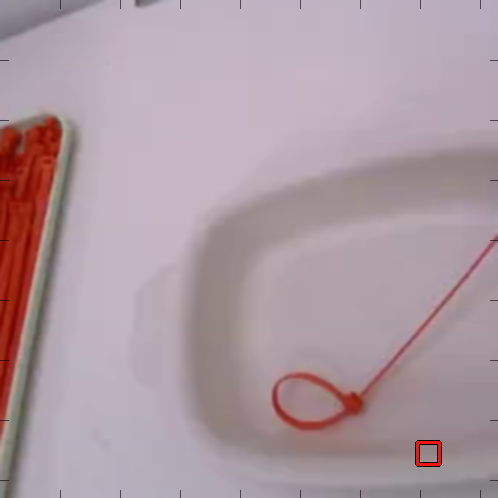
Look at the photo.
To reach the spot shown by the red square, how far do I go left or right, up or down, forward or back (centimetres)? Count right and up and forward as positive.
[6.8, -12.2, 8.9]

